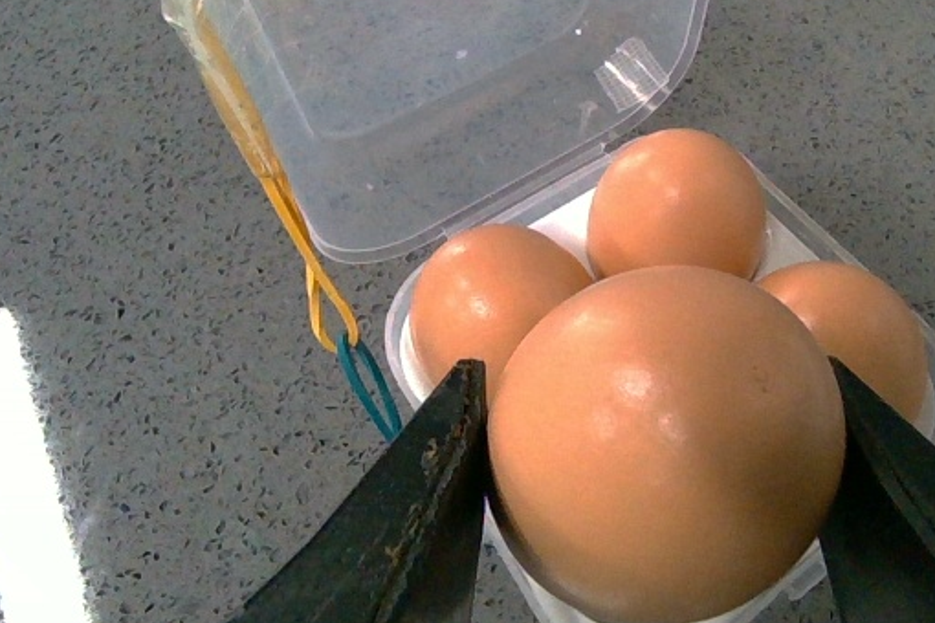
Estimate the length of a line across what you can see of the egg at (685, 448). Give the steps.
True span ≈ 3.9 cm
Edge pixels: (490, 448), (844, 448)
Apparent span = 844 − 490 = 354 px
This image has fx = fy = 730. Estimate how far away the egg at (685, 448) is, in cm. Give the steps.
Depth = focal length × true span / apparent span = 730 × 3.9 / 354 = 8.0 cm
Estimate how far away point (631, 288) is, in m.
0.087
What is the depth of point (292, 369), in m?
0.197
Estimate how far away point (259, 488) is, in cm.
17.9
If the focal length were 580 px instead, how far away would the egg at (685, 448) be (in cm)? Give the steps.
Depth = focal length × true span / apparent span = 580 × 3.9 / 354 = 6.4 cm
